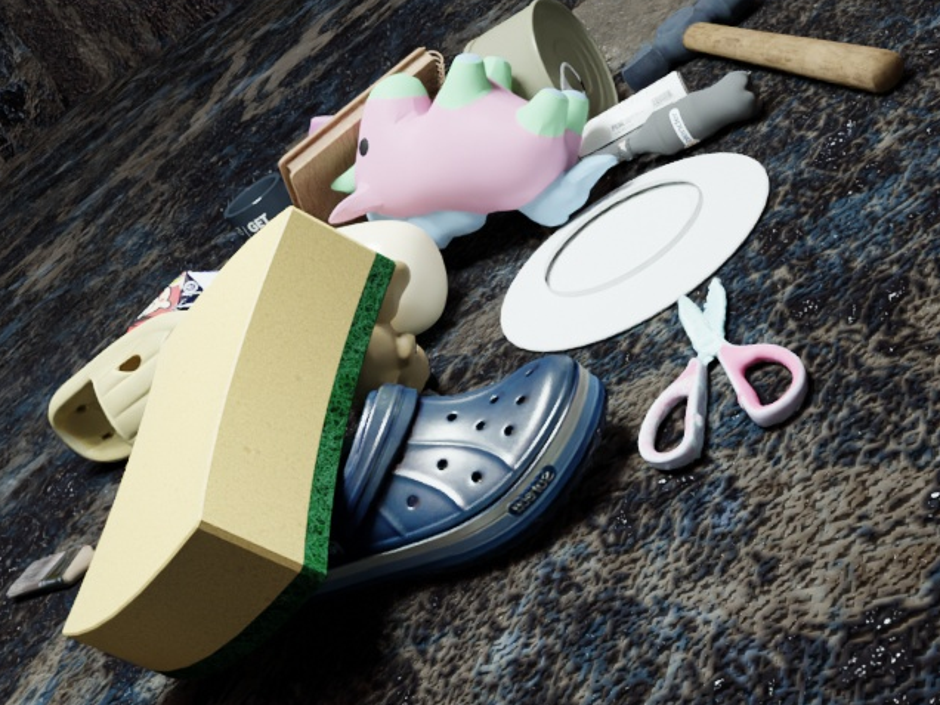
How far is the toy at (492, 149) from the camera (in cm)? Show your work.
Opposite edges: (354, 160), (619, 161)
True span ≈ 20.8 cm
Apparent span = √((619 − 354)² + (161 − 160)²) = 265 px
Focal length ≈ 1360 px
Depth = focal length × true span / apparent span = 1360 × 20.8 / 265 = 106.7 cm
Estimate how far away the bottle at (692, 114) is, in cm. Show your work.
Opposite edges: (608, 150), (749, 78)
True span ≈ 11.8 cm
Apparent span = √((749 − 608)² + (150 − 78)²) = 158 px
Depth = focal length × true span / apparent span = 1360 × 11.8 / 158 = 101.6 cm
